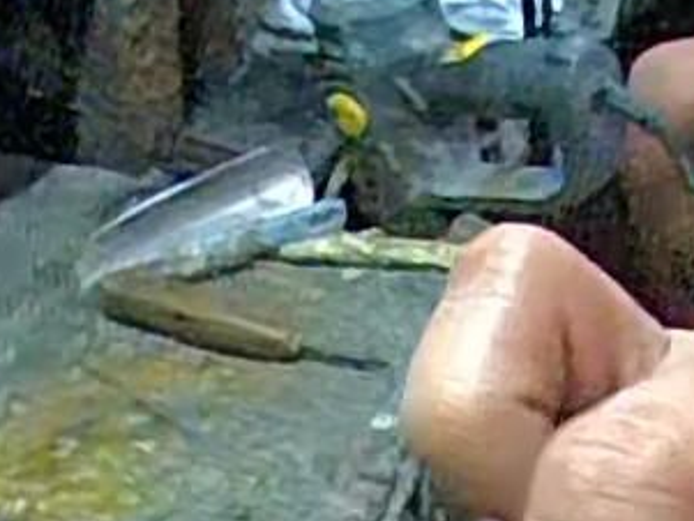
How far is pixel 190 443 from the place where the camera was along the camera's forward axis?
653 millimetres

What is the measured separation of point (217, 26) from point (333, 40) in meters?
0.09

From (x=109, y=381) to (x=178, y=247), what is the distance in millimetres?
102

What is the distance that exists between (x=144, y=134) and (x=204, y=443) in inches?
10.43

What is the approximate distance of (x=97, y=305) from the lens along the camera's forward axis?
72.8 centimetres

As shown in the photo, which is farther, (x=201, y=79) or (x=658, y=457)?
(x=201, y=79)

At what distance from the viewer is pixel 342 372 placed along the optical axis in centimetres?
68.7

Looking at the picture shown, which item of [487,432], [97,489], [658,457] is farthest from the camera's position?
[97,489]

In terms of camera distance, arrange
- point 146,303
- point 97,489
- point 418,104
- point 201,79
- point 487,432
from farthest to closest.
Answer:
1. point 201,79
2. point 418,104
3. point 146,303
4. point 97,489
5. point 487,432

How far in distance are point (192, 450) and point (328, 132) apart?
9.43 inches

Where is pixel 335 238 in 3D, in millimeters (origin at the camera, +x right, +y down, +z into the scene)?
(-6, -12, 780)

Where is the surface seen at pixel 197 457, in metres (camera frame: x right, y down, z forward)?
(-0.063, 0.084, 0.643)

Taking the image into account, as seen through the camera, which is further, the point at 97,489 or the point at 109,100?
the point at 109,100

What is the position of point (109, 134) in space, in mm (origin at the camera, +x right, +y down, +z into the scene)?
(-134, -71, 854)

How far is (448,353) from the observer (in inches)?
6.50

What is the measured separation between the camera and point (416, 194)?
0.83 m

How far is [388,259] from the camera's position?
0.76 metres

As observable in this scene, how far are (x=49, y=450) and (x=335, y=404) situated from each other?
0.408ft

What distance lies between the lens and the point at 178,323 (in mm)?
716

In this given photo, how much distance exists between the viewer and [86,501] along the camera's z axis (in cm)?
61.8

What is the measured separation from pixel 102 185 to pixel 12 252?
0.09 meters

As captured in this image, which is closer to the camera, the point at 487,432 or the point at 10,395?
the point at 487,432

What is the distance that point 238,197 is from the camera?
0.79m
